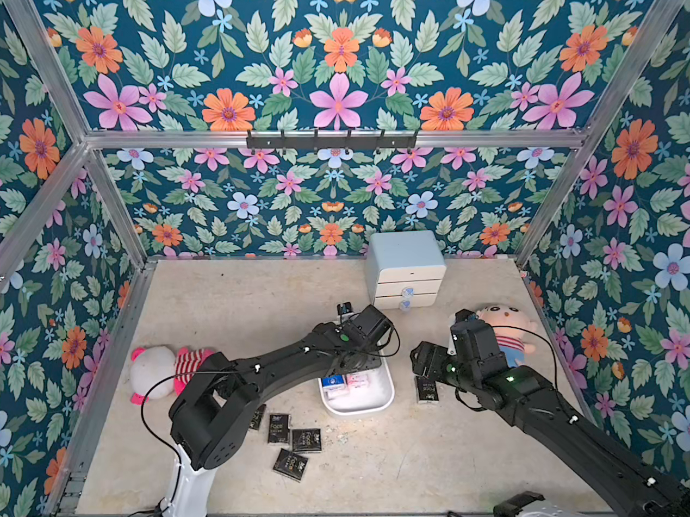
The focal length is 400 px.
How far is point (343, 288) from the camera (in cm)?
115.8
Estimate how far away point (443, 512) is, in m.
0.79
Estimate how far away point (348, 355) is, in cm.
65.2
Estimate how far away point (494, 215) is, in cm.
115.0
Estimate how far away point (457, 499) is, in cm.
80.6
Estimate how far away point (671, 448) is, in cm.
76.2
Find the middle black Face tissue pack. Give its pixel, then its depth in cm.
(278, 433), 86.7 cm
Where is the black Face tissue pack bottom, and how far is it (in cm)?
(288, 462), 82.5 cm
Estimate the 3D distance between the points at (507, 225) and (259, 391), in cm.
98.1
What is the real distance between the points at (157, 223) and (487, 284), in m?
0.98
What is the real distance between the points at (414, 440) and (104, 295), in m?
0.88
